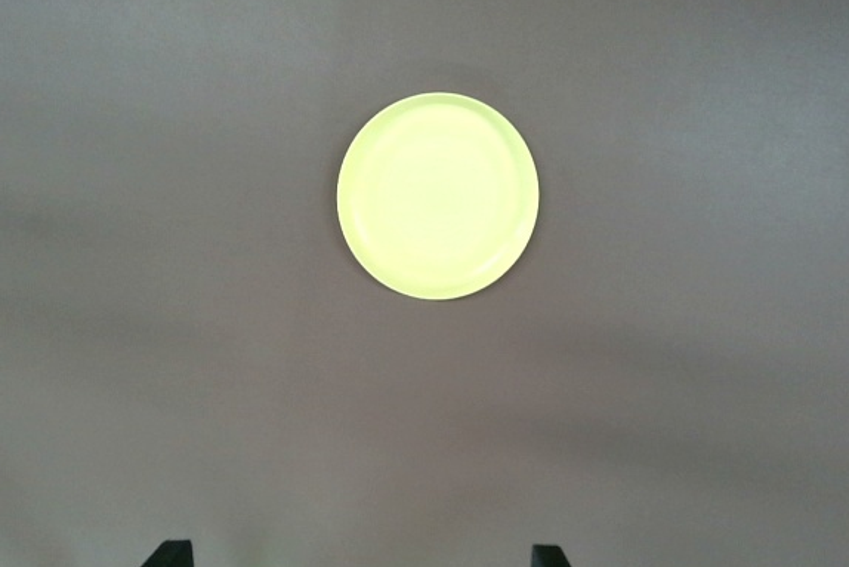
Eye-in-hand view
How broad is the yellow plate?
0.190 m.

